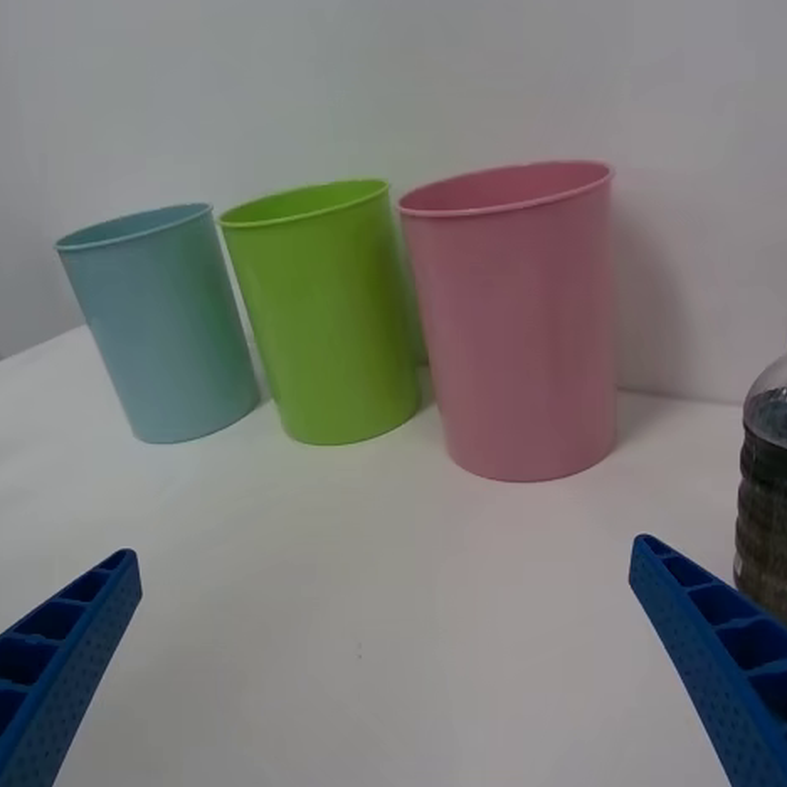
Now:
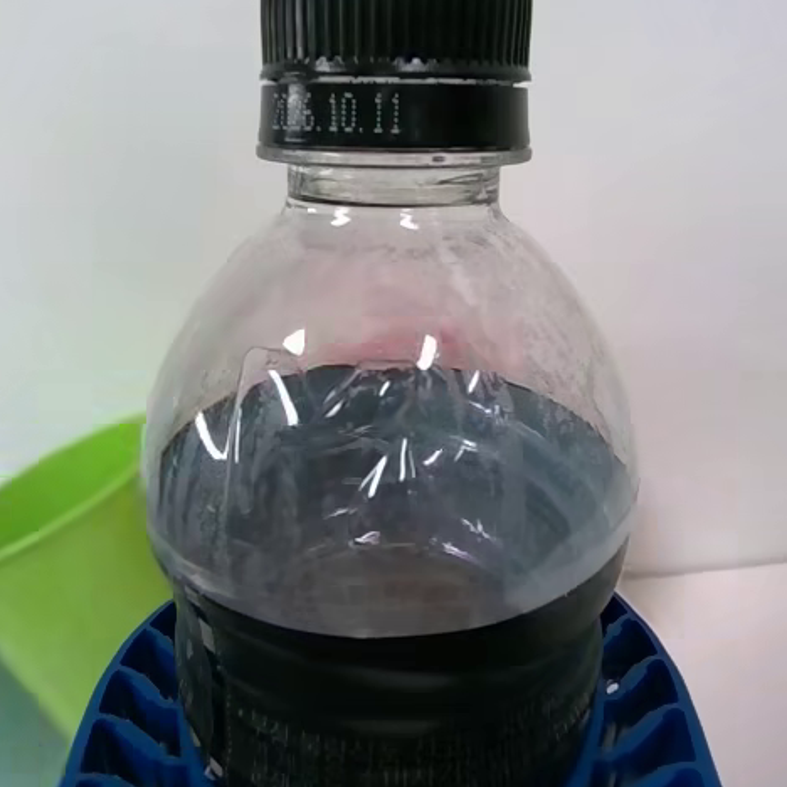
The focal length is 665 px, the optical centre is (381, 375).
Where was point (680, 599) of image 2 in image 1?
[688, 410]
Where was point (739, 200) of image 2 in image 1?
out of view
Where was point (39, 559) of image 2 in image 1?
[291, 224]
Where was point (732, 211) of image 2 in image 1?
out of view
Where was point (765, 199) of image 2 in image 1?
out of view
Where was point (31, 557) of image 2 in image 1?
[287, 222]
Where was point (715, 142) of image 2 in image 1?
out of view
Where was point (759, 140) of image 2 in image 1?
out of view
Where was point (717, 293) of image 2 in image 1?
out of view
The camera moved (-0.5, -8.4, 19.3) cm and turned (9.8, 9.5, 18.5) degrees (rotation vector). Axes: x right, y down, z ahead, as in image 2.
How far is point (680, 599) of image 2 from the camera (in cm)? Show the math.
Match in image 1: (688, 410)
Lens distortion: small
With the camera's turn undone = (688, 410) rotated by (-9.8, -9.5, -18.5) degrees = (580, 440)
Shift in y = 440 − 599 = -159 px
Pixels from centre = 440 − 375 = 65 px
Depth = (focal length × move down − pixels from centre × move ahead) / shift = (665 × (-8.4) − 65 × 19.3) / (-159) = (-5586 − 1254.5) / (-159) = -6840.5 / (-159) = 43.0 cm
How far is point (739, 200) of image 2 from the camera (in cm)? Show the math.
Match in image 1: out of view, so can't triangulate
Depth by eye ≈ 32.6 cm
